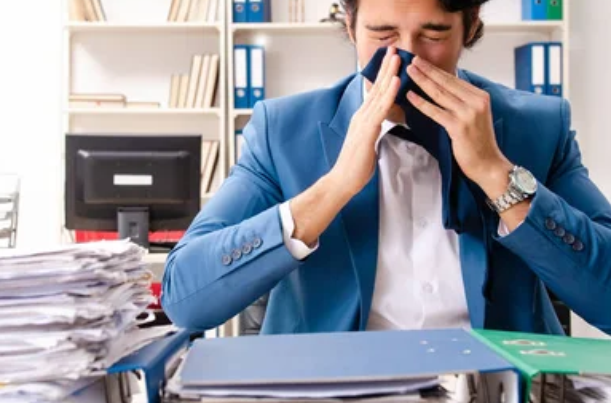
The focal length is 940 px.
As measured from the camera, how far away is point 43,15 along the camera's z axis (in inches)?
182

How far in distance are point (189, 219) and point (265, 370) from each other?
2563mm

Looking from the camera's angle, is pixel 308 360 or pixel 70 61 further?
pixel 70 61

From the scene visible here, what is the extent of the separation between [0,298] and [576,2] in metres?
4.48

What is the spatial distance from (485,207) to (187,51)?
341cm

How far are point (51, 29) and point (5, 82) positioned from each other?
1.15 feet

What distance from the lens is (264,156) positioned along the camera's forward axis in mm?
1576

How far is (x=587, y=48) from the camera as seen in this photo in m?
4.81

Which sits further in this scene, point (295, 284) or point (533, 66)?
point (533, 66)

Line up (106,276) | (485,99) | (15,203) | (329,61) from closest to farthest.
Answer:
(106,276) → (485,99) → (15,203) → (329,61)

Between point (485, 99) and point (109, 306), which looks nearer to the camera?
point (109, 306)

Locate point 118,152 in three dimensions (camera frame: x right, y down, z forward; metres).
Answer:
(-0.65, -0.17, 3.25)

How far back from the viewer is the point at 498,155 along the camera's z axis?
1.33m

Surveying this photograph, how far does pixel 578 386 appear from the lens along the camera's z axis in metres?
0.88

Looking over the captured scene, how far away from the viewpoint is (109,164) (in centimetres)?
324

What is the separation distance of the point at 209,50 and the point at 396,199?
3.30 metres

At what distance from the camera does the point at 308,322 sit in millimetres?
1475

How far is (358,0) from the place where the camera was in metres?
1.52

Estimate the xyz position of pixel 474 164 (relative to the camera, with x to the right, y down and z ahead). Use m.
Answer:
(0.23, -0.05, 1.32)

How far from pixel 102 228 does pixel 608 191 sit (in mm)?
2679

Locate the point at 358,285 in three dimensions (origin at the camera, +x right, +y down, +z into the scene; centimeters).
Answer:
(8, 13, 144)

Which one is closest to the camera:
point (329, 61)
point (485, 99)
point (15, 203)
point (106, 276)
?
point (106, 276)

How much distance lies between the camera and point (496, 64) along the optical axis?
4791 mm
